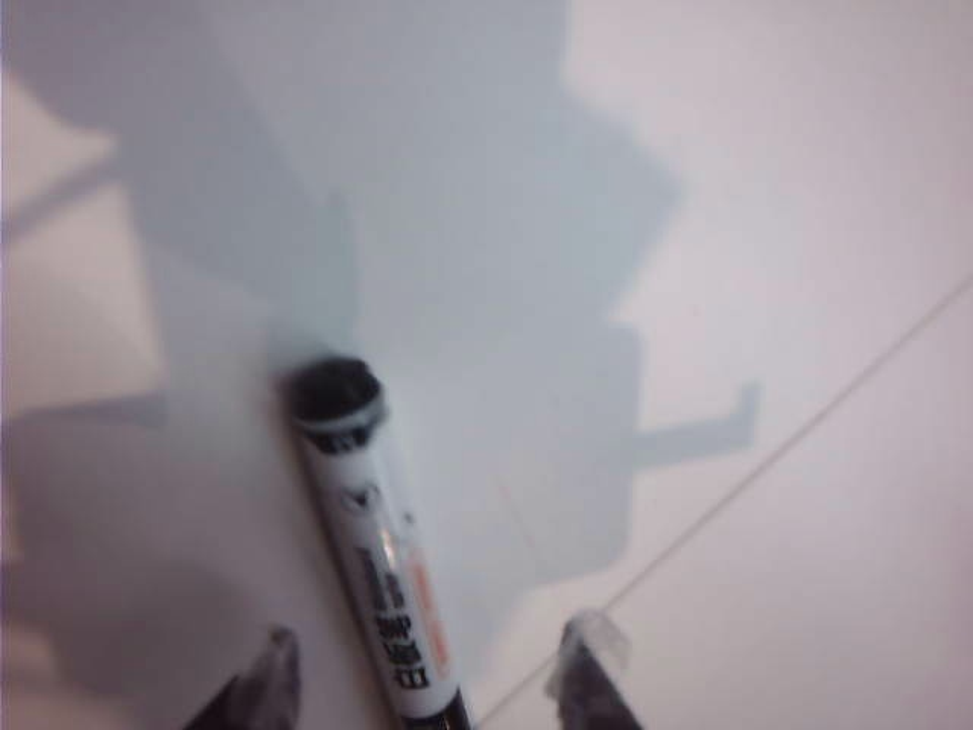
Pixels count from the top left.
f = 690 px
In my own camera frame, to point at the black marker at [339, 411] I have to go up.
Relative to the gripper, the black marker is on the left.
